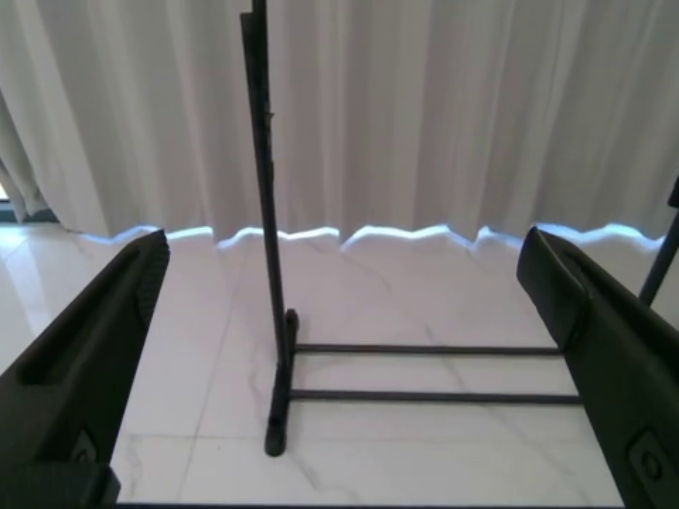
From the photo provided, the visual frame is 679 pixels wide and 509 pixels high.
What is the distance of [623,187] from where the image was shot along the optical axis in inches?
60.62

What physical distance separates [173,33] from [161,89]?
0.542 feet

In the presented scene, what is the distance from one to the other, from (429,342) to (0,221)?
1.59 metres

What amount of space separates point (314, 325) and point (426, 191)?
60.9cm

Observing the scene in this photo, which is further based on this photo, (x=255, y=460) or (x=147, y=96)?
(x=147, y=96)

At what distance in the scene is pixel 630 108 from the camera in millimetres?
1381

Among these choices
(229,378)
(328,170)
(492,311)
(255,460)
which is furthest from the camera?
(328,170)

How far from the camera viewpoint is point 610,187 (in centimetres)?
152.1

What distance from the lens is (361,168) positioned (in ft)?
4.83

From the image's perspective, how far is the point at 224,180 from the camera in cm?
146.4

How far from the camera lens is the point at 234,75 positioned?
51.41 inches

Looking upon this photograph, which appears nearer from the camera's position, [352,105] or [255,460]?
[255,460]

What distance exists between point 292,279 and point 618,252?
105.7 cm

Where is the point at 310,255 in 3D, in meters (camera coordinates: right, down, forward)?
(-0.094, 0.003, 1.490)

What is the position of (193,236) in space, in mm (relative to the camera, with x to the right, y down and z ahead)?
(-509, -61, 1567)

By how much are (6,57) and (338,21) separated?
972 mm

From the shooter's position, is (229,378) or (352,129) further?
(352,129)

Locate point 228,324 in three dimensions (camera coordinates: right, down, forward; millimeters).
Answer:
(-296, 188, 1208)

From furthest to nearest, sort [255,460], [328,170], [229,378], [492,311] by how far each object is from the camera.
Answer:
[328,170]
[492,311]
[229,378]
[255,460]

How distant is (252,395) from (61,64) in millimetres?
1072

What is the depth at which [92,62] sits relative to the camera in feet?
4.19

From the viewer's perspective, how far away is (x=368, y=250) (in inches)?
59.71

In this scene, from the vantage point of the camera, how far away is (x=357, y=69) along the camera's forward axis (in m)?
1.31
